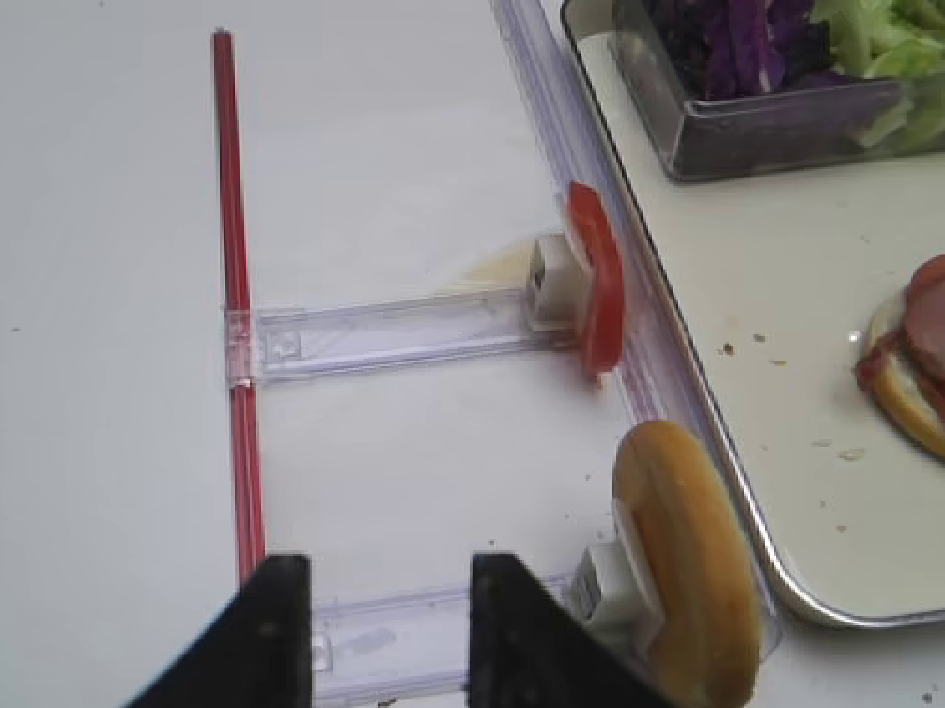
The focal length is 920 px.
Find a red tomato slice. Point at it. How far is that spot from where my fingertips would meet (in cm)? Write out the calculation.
Where the fingertips would meet: at (392, 620), depth ≈ 12.1 cm
Red tomato slice: at (602, 337), depth ≈ 35.8 cm
Ahead = object depth - fingertip depth = 35.8 - 12.1 = 23.7 cm
Right of the fingertips ≈ 8.3 cm
Down from the fingertips ≈ -5.6 cm
Distance = √(ahead² + right² + down²) = √(23.7² + 8.3² + (-5.6)²) = 25.7 cm
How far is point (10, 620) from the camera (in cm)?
34.3
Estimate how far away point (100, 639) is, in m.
0.338
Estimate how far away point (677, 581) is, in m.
0.270
